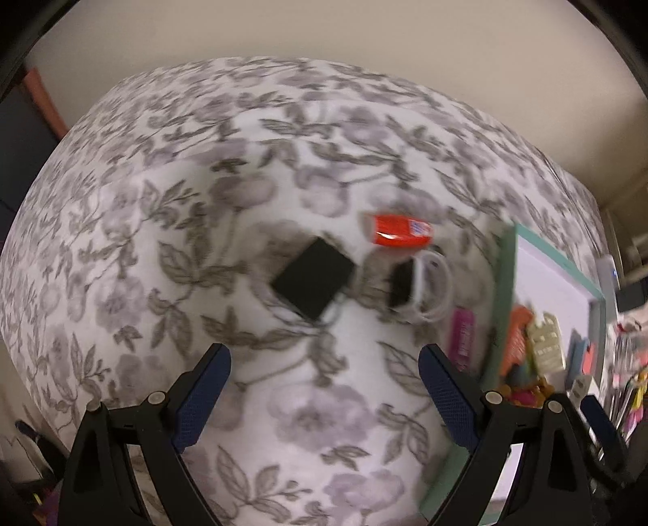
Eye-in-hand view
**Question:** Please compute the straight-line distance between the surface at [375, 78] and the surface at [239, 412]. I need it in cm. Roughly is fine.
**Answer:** About 47 cm apart.

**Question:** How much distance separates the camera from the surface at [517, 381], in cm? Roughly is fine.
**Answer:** 15 cm.

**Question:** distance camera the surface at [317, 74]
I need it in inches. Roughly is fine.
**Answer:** Roughly 12 in.

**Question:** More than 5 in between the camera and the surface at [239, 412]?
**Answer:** Yes.

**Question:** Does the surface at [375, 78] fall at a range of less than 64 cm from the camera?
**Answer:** Yes.

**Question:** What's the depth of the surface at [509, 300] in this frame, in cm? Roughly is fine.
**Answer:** It's 17 cm away.

